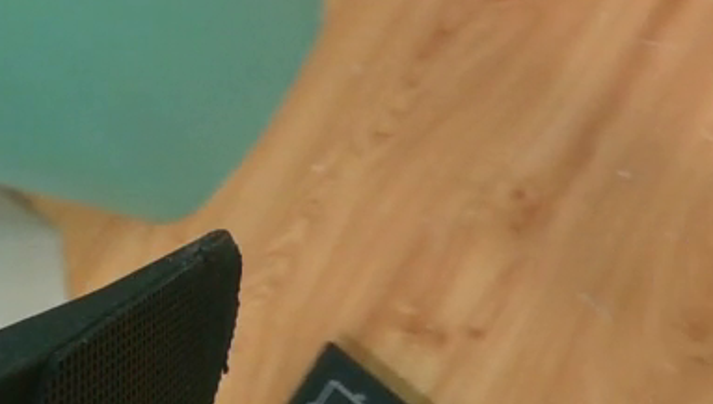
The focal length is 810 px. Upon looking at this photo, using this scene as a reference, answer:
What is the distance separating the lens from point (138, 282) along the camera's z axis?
0.396 feet

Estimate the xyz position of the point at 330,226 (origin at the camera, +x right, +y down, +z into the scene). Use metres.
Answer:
(-0.013, 0.013, 0.483)

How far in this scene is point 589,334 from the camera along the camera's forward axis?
405 mm

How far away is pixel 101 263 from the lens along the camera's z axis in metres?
0.555

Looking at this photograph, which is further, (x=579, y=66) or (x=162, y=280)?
(x=579, y=66)

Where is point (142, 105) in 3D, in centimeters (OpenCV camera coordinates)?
(-11.0, -5.2, 44.1)

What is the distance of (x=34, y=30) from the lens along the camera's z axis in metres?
0.373

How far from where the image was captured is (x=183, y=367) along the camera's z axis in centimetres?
12.9

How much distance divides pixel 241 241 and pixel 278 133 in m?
0.070

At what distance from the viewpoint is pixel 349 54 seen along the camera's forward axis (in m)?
0.494

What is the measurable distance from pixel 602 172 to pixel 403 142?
0.388 ft

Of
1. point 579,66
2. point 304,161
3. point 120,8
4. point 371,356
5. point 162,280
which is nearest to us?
point 162,280

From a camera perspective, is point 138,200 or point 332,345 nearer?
point 332,345

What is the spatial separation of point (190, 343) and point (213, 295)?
0.035ft

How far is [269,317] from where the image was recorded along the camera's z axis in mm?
491

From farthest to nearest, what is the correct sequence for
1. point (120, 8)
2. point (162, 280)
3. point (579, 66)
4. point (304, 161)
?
point (304, 161) > point (579, 66) > point (120, 8) > point (162, 280)

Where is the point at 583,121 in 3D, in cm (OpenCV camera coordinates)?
(12.3, -4.3, 42.2)

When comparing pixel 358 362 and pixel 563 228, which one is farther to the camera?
pixel 358 362

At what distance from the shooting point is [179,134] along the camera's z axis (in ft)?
1.547

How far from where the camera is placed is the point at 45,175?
1.468 ft

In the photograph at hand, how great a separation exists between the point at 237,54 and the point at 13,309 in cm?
21.1

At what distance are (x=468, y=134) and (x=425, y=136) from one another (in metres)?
0.026

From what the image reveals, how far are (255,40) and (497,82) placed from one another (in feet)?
0.461
